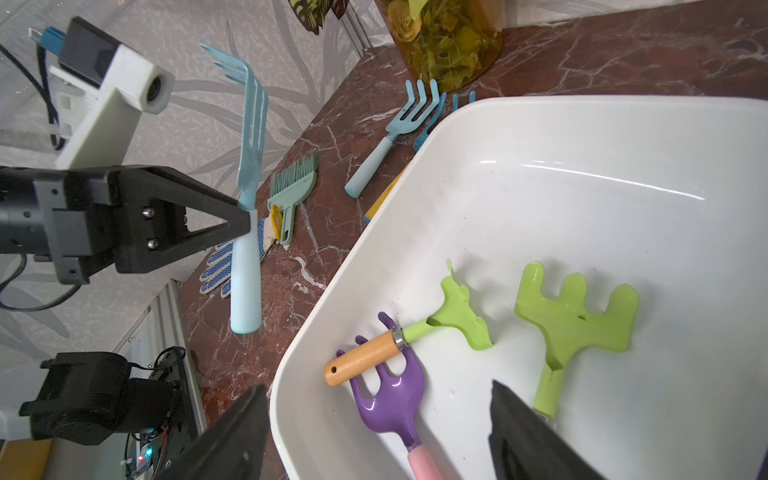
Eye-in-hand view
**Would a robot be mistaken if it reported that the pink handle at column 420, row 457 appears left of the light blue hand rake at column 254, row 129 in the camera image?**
yes

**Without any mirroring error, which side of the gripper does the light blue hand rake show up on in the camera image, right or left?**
left

